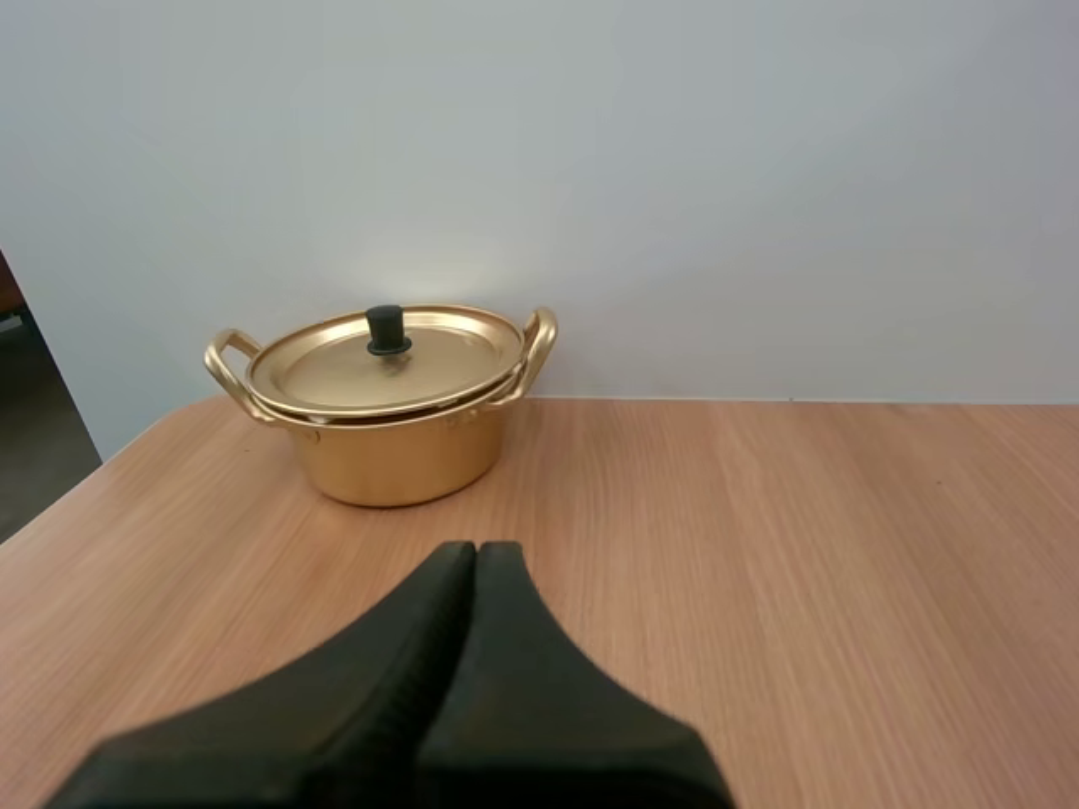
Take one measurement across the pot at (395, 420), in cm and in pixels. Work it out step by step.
Actual size ~ 12.0 cm
Edge pixels: (381, 307), (381, 506)
Apparent size = 506 - 307 = 199 px
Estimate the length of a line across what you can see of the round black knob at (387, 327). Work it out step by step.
Actual size ~ 3.0 cm
Edge pixels: (387, 305), (389, 354)
Apparent size = sqrt((389 - 387)**2 + (354 - 305)**2) = 49 px
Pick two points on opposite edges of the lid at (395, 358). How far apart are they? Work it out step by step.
Actual size ~ 16.4 cm
Edge pixels: (250, 383), (521, 338)
Apparent size = sqrt((521 - 250)**2 + (383 - 338)**2) = 275 px
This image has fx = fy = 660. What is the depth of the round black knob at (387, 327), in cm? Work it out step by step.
Distance from the camera = focal length * actual size / apparent size = 660 * 3.0 / 49 = 40.4 cm
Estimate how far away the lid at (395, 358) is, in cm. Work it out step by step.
Distance from the camera = focal length * actual size / apparent size = 660 * 16.4 / 275 = 39.4 cm
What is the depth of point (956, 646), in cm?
28.5
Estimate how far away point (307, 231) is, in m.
0.469
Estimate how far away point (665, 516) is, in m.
0.374
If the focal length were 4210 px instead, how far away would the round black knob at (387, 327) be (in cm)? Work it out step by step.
Distance from the camera = focal length * actual size / apparent size = 4210 * 3.0 / 49 = 257.8 cm
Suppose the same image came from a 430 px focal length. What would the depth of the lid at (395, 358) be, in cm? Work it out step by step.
Distance from the camera = focal length * actual size / apparent size = 430 * 16.4 / 275 = 25.6 cm
